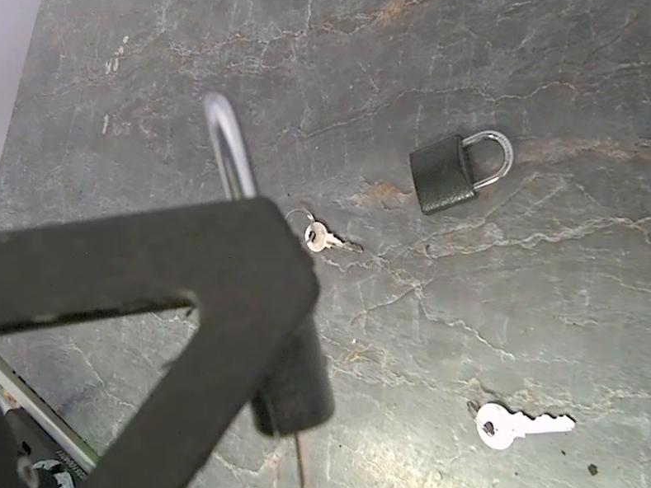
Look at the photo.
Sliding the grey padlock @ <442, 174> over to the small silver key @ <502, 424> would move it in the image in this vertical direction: down.
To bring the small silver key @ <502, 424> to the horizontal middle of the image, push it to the left.
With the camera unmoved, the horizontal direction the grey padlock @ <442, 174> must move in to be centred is left.
